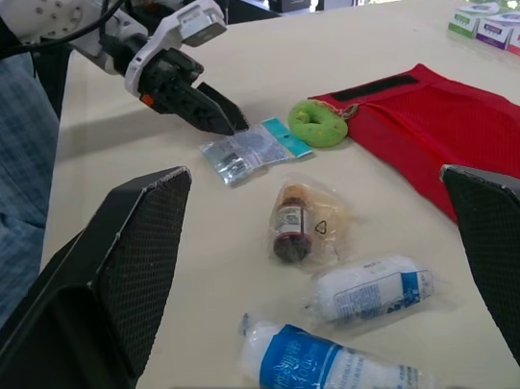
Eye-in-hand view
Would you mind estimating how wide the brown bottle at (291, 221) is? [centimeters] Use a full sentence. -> The estimated width of the brown bottle at (291, 221) is 2.5 centimeters.
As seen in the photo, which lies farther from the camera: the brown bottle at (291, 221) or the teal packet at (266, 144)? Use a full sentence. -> Given the brown bottle at (291, 221) and the teal packet at (266, 144), the farther one from the lens is the teal packet.
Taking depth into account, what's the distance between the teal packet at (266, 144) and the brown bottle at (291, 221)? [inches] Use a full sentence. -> A string stretched from the teal packet at (266, 144) to the brown bottle at (291, 221) would measure 4.9 inches.
